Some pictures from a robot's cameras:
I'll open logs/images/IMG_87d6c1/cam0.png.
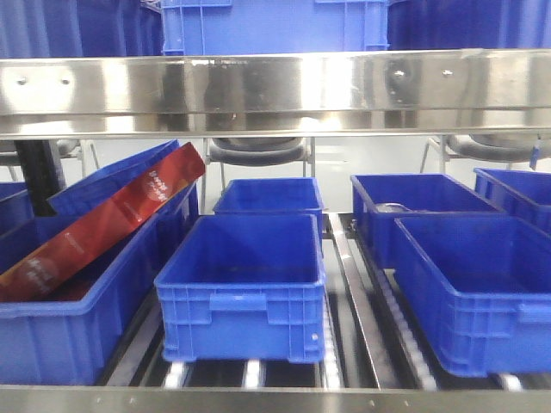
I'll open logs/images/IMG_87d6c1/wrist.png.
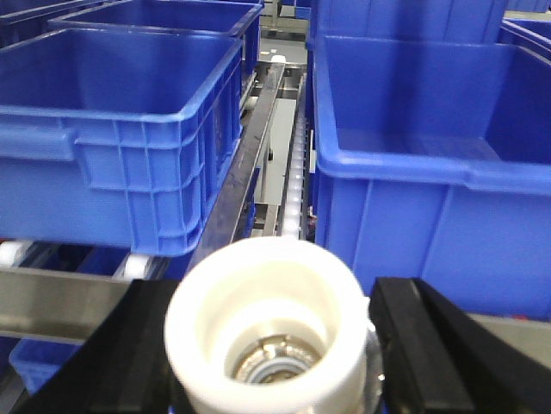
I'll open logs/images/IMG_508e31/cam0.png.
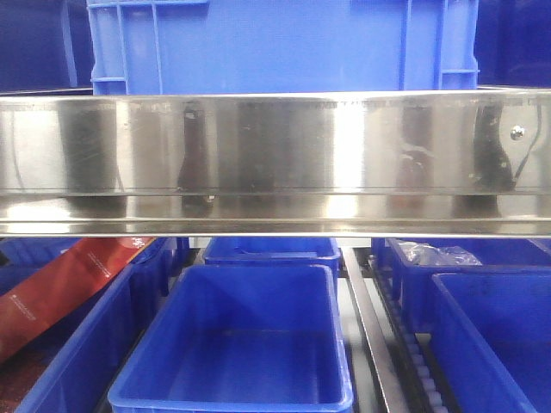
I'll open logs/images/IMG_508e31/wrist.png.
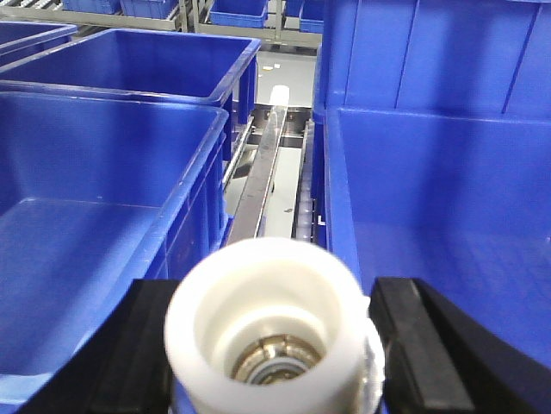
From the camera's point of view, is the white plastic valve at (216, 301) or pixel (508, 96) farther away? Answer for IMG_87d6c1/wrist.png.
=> pixel (508, 96)
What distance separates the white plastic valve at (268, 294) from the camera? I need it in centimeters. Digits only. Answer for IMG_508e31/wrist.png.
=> 10.9
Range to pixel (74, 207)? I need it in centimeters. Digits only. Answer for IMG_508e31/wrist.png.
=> 60.7
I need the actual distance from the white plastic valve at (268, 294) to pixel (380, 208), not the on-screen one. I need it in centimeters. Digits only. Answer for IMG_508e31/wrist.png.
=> 50.2
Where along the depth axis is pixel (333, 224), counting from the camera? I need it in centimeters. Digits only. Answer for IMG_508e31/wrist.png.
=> 31.8
